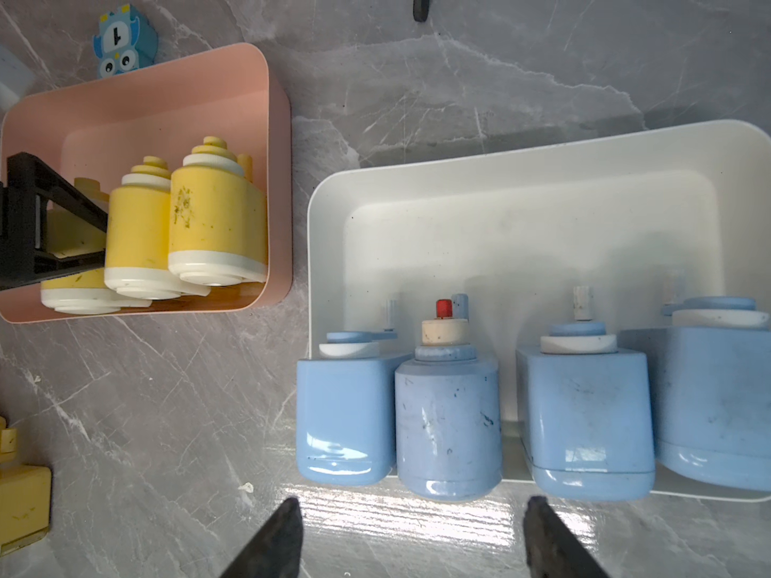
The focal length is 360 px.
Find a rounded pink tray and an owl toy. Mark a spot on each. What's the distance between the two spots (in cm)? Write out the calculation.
Rounded pink tray: pixel (92, 127), depth ≈ 34.7 cm
Owl toy: pixel (128, 38), depth ≈ 32.2 cm
Gap in the image plane ≈ 8.3 cm
Depth gap = 34.7 - 32.2 = 2.5 cm
Straight-line distance = sqrt(gap in the image plane^2 + depth gap^2) = sqrt(8.3^2 + 2.5^2) = 8.7 cm
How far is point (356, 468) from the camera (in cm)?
18.7
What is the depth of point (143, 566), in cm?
31.2
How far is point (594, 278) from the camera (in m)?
0.24
